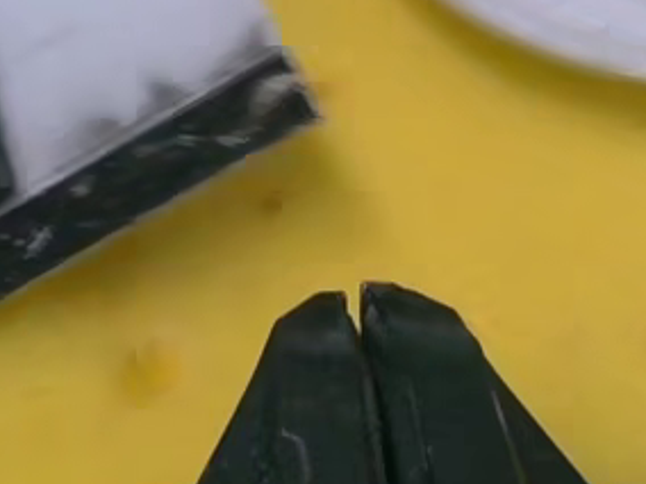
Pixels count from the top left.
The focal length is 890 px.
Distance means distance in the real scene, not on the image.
1. How far apart, point to point, are the spot at pixel x=214, y=307 and the spot at pixel x=305, y=98?
3.6 cm
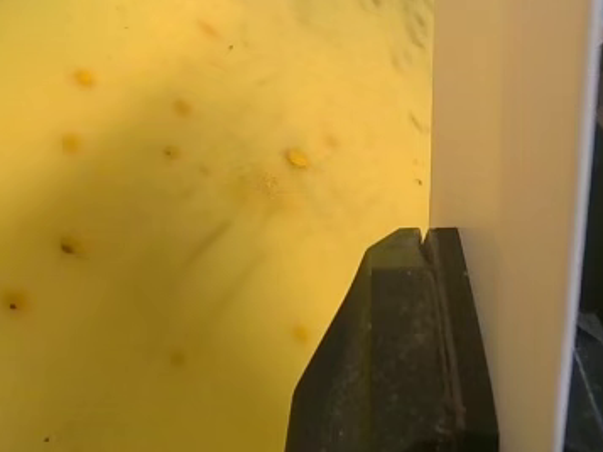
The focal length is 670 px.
2. How far apart, point to point, are the spot at pixel x=24, y=331 and the spot at pixel x=75, y=331?
0.9 cm
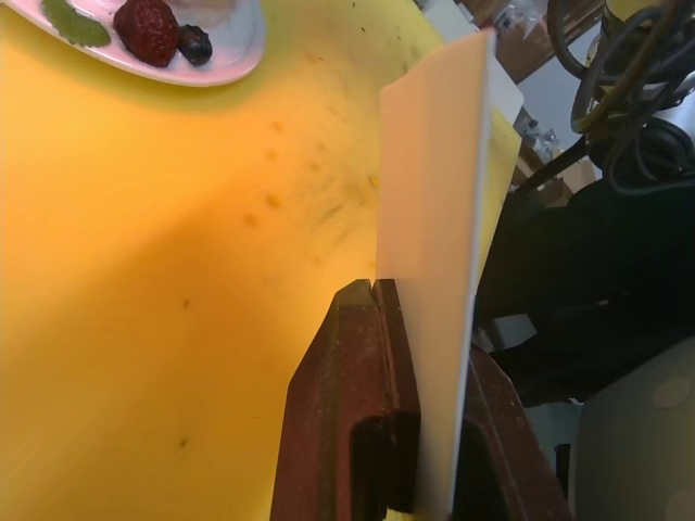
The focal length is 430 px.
3. How far apart, point to point, are the spot at pixel x=32, y=47 and the spot at pixel x=400, y=86?
12.5 cm
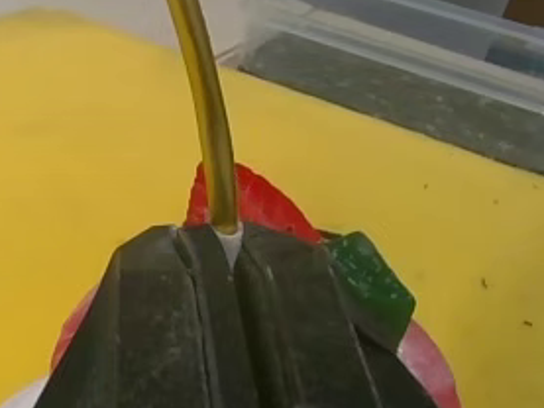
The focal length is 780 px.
4. How far apart, point to point, are the spot at pixel x=521, y=214 and the spot at pixel x=250, y=255?
33.8 cm
